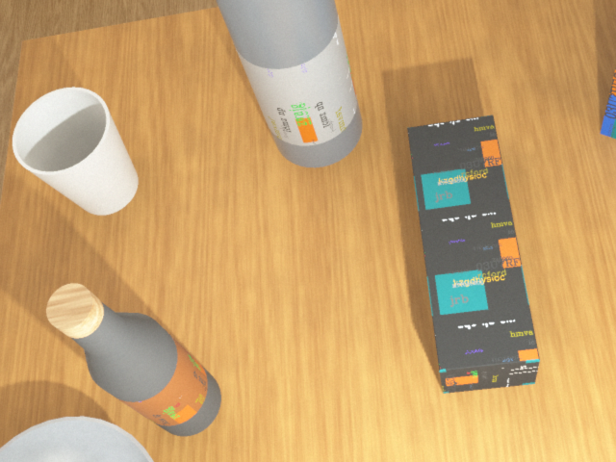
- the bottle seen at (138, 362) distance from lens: 56.1 cm.
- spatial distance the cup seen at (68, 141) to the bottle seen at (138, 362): 31.7 cm.
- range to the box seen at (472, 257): 64.7 cm.
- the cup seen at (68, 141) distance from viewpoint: 79.8 cm.
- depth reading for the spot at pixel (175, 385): 60.7 cm.
